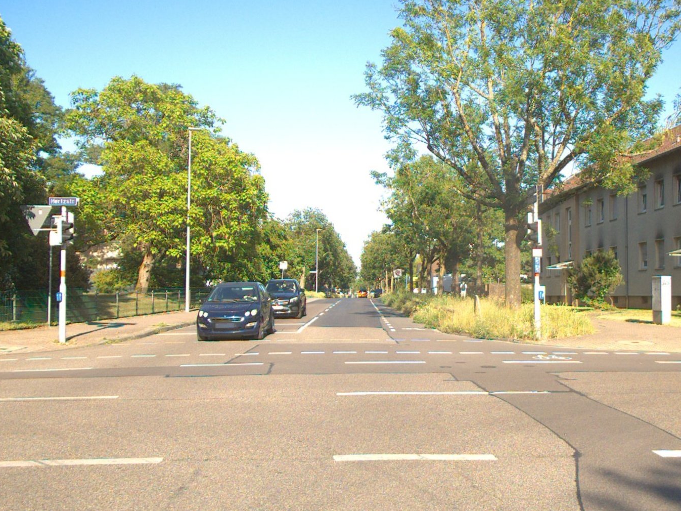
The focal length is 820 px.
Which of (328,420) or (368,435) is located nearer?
(368,435)

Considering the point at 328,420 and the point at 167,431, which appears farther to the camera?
the point at 328,420

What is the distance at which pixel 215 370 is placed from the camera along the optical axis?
13.8 metres

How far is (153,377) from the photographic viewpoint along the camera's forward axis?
12.9m

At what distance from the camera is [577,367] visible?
45.5 feet

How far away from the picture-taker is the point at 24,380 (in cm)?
1304

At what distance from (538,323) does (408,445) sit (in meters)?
14.2

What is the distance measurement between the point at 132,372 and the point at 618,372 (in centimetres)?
803

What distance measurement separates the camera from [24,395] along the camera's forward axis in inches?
442

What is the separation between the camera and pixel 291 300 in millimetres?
34303

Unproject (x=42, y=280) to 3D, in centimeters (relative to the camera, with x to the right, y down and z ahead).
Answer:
(-1070, 87, 2998)

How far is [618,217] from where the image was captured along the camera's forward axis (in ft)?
145

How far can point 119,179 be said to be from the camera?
3986 cm

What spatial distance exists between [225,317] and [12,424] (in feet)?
39.8

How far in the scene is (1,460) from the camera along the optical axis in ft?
23.6

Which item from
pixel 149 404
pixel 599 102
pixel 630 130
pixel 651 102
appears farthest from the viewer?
pixel 651 102

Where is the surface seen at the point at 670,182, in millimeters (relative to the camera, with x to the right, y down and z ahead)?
(15519, -3268, 37755)

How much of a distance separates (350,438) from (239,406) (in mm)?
2481

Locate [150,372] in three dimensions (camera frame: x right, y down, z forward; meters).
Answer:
(-3.19, 1.87, 13.87)

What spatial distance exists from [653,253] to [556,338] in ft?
69.5

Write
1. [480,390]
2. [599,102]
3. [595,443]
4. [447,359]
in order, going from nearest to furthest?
1. [595,443]
2. [480,390]
3. [447,359]
4. [599,102]

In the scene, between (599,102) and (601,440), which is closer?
(601,440)

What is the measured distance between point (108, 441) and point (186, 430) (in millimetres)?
852
